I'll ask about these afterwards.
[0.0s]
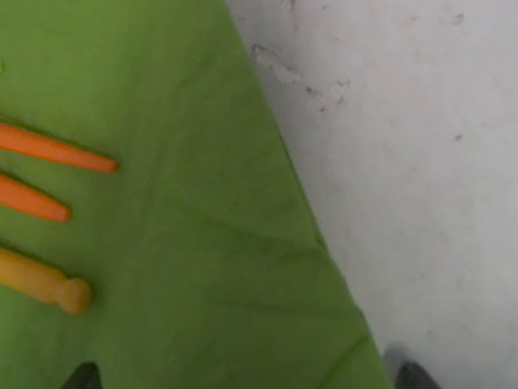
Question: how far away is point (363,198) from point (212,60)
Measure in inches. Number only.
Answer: 1.6

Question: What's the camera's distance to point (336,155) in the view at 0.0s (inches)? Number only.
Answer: 4.2

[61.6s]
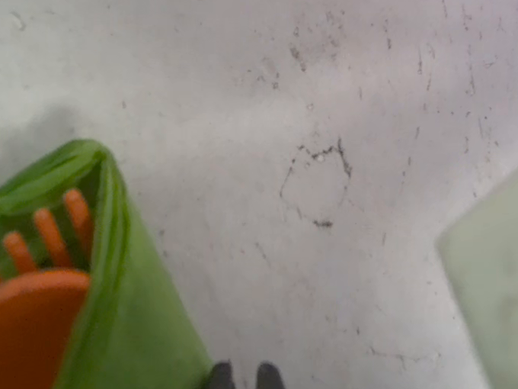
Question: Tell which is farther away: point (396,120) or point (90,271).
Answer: point (396,120)

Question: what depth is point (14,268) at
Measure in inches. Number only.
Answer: 3.3

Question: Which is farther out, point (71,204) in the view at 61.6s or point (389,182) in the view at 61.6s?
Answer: point (389,182) in the view at 61.6s

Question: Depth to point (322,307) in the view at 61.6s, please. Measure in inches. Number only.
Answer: 5.3

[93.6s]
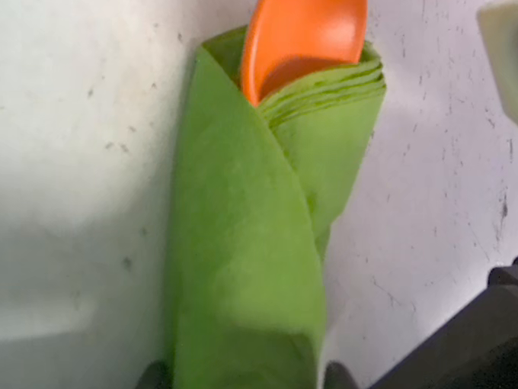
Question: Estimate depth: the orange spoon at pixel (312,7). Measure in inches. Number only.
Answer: 4.5

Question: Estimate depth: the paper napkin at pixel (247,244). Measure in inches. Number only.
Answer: 3.7

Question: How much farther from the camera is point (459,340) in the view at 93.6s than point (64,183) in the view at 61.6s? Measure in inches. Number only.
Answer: 1.6

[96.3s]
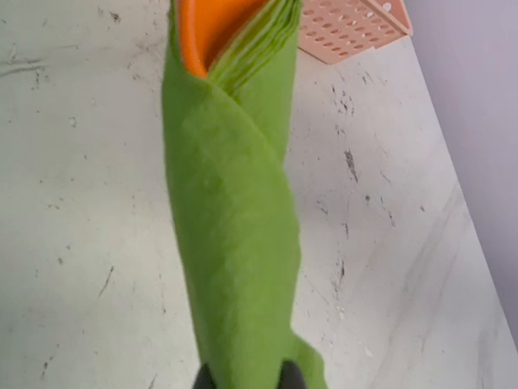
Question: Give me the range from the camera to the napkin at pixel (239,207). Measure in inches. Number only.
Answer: 3.3

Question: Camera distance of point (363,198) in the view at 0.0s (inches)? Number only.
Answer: 4.1

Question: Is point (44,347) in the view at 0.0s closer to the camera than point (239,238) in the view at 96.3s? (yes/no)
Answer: No.

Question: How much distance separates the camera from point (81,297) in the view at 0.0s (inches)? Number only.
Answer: 4.9

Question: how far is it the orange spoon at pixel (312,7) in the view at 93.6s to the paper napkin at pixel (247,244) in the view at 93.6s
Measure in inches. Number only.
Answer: 2.1

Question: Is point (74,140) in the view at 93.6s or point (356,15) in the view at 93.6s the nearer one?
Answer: point (74,140) in the view at 93.6s

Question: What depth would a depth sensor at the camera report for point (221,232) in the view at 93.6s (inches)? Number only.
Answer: 3.8

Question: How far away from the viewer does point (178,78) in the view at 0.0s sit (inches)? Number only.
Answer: 4.3

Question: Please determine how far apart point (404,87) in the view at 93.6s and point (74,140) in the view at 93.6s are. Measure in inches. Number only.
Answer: 5.4

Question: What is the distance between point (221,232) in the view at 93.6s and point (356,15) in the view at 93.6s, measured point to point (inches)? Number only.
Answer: 2.5

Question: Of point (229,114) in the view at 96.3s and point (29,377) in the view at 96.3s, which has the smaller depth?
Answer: point (229,114) in the view at 96.3s

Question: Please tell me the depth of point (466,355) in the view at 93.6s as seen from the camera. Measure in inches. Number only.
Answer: 4.9

